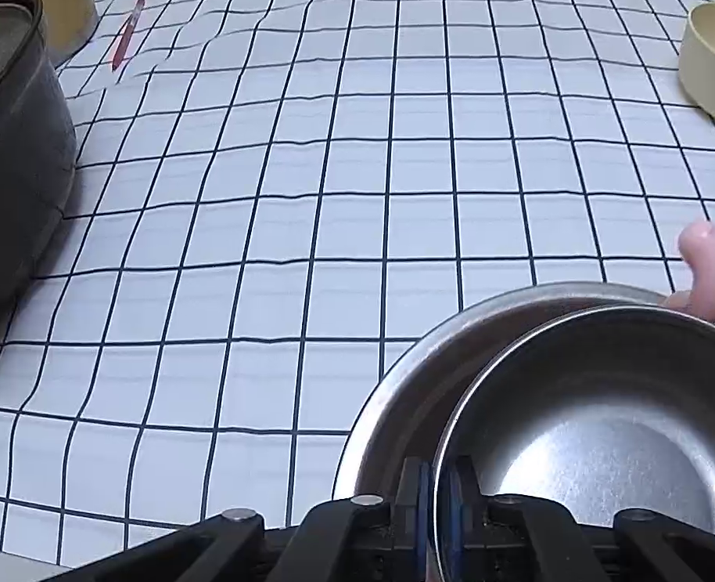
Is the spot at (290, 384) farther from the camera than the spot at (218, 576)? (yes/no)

Yes

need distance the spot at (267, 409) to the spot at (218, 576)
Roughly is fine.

8 inches

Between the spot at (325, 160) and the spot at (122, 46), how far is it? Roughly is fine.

10 inches

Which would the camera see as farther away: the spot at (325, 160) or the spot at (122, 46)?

The spot at (122, 46)

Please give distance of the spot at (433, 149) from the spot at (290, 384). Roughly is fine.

7 inches

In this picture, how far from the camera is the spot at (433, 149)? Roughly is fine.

14 inches

